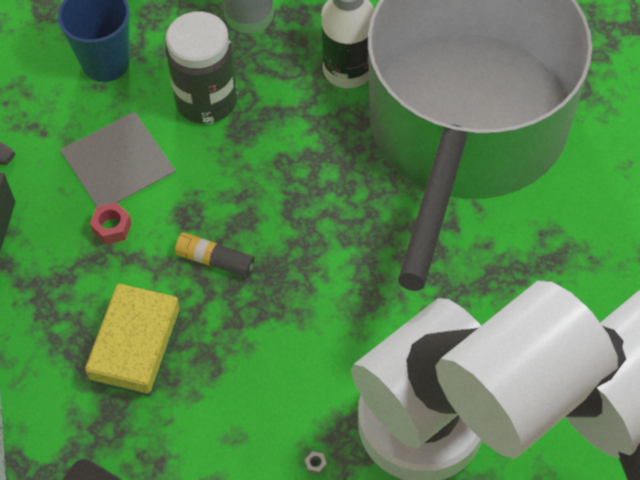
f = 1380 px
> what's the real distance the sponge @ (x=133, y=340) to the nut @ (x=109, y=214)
Looks like 0.14 m.
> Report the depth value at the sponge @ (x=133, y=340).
I'd estimate 1.19 m.
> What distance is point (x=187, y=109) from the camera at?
Around 1.31 m.
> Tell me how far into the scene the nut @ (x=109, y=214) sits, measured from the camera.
I'd estimate 1.27 m.
